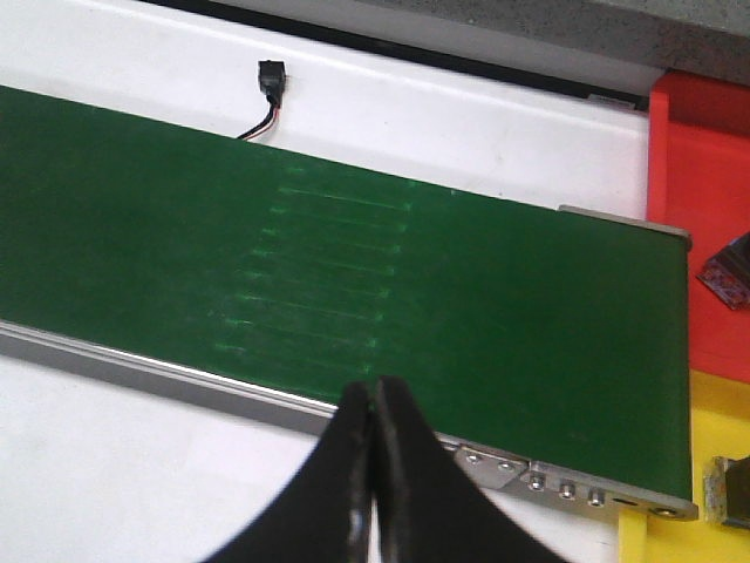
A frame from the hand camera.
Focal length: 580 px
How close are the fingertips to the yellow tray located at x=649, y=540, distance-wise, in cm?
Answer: Distance is 28.3cm.
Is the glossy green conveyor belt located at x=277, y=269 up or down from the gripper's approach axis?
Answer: In gripper coordinates, pointing straight at the glossy green conveyor belt located at x=277, y=269 requires the gripper to move down.
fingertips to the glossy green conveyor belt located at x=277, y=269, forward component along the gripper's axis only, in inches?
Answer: The glossy green conveyor belt located at x=277, y=269 is 7.9in ahead.
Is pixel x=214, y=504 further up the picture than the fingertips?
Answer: No.
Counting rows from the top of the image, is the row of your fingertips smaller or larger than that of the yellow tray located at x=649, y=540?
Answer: The row number is smaller for the fingertips.
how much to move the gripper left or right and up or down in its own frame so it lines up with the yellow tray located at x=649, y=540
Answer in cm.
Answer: To center the yellow tray located at x=649, y=540 on the tool axis, the gripper moves 15.1cm to the right and 18.4cm down.
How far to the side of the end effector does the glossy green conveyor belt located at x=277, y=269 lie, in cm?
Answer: I'd say 5.7cm to the left.
